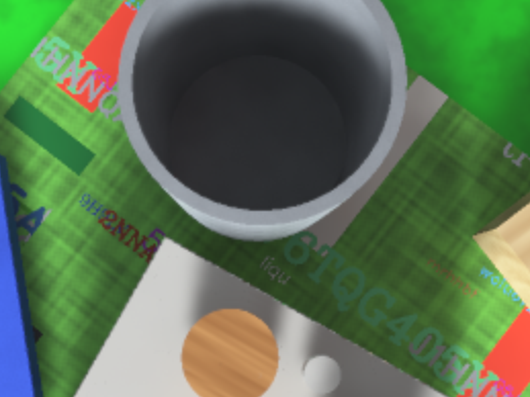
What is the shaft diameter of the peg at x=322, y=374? Approximately 12 mm.
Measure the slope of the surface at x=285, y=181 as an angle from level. Approximately 0°.
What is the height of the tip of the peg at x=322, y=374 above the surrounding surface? Approximately 12 mm.
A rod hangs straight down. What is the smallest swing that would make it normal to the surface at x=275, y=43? Approximately 88°.
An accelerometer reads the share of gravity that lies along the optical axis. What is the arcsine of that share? Approximately 83°.
